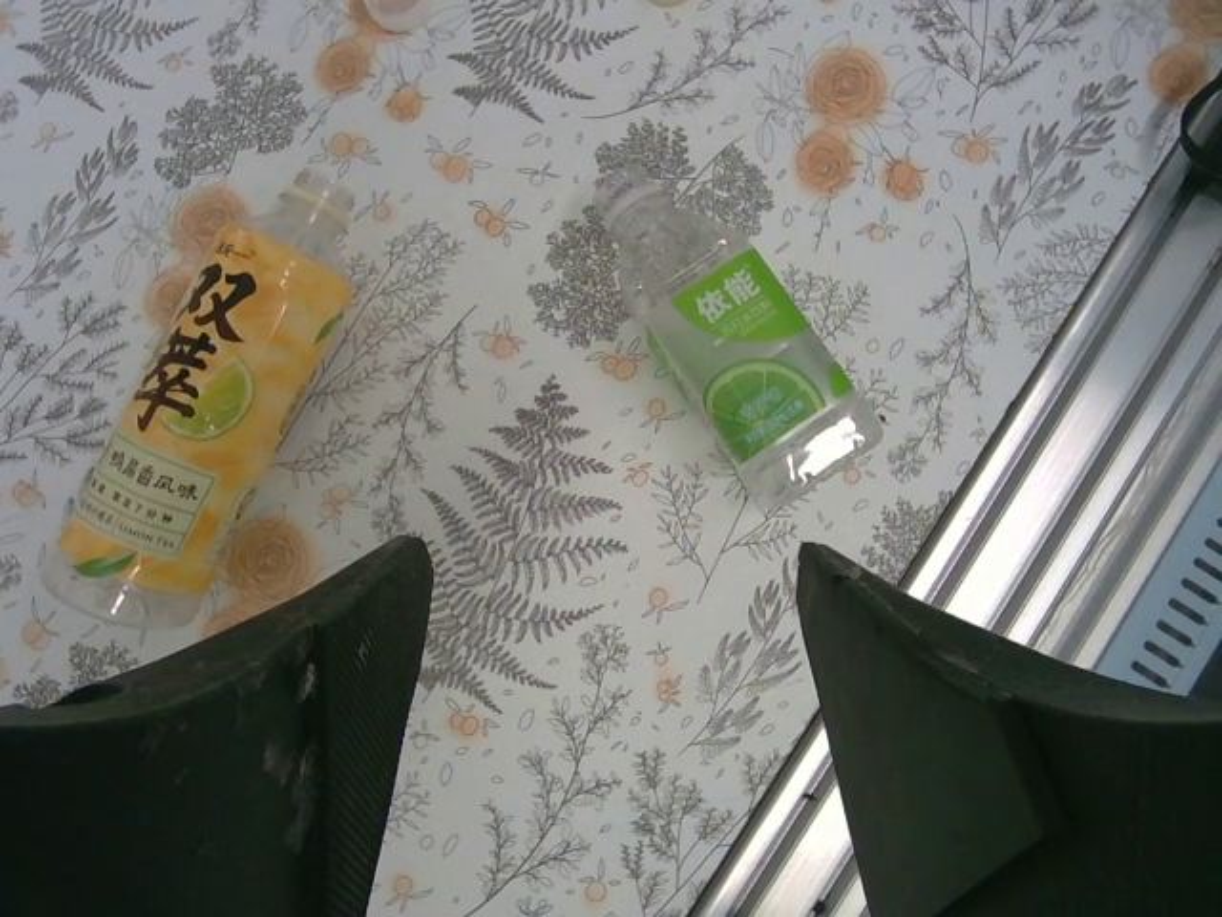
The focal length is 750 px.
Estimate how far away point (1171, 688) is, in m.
0.34
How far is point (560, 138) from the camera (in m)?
0.37
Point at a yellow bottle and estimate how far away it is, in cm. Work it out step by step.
Position in the image: (193, 444)
Edges: (105, 618), (325, 177)
Apparent size = sqrt((325 - 105)**2 + (618 - 177)**2) = 493 px
Real size ~ 21.0 cm
Distance from the camera = focal length * real size / apparent size = 750 * 21.0 / 493 = 31.9 cm
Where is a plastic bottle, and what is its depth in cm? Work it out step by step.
Position in the image: (791, 421)
Edges: (665, 361), (780, 284)
Apparent size = sqrt((780 - 665)**2 + (361 - 284)**2) = 138 px
Real size ~ 5.6 cm
Distance from the camera = focal length * real size / apparent size = 750 * 5.6 / 138 = 30.4 cm
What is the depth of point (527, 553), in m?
0.35
